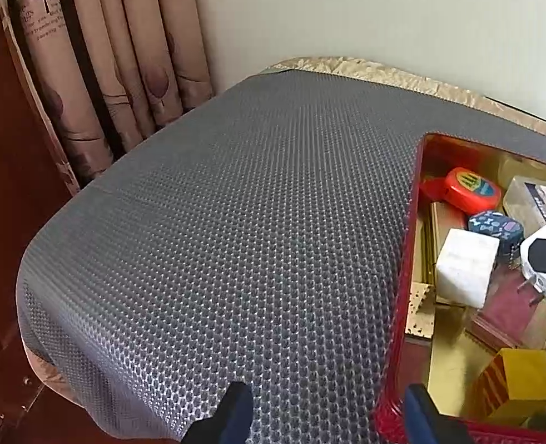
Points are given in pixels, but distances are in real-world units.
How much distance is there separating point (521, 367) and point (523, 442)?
0.160ft

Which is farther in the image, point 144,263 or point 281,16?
point 281,16

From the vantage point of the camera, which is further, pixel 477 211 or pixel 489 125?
pixel 489 125

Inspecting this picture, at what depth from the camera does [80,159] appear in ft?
2.304

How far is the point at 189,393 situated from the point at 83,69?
0.751m

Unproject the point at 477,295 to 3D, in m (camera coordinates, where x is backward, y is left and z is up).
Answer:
(-0.179, -0.125, -0.041)

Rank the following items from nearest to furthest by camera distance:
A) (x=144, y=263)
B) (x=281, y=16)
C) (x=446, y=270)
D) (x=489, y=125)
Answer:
1. (x=446, y=270)
2. (x=144, y=263)
3. (x=489, y=125)
4. (x=281, y=16)

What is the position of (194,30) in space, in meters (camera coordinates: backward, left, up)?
(-0.774, 0.217, 0.499)

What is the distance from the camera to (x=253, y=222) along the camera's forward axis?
0.309m

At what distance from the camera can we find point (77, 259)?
309mm

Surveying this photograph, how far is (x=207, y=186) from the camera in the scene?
0.361m

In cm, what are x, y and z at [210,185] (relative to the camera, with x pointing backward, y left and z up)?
(-36.0, 6.7, 4.0)

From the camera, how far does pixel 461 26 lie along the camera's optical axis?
0.471 meters

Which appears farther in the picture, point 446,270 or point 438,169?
point 438,169

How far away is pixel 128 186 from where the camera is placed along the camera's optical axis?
38.5 cm

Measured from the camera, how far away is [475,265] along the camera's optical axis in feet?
0.579

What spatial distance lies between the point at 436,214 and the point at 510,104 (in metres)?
0.429

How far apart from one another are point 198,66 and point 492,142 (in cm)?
72.6

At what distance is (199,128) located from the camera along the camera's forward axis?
471mm

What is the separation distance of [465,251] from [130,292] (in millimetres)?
255

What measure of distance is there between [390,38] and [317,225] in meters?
0.493

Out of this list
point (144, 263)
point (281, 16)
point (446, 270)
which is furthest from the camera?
point (281, 16)

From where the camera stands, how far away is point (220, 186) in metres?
0.357
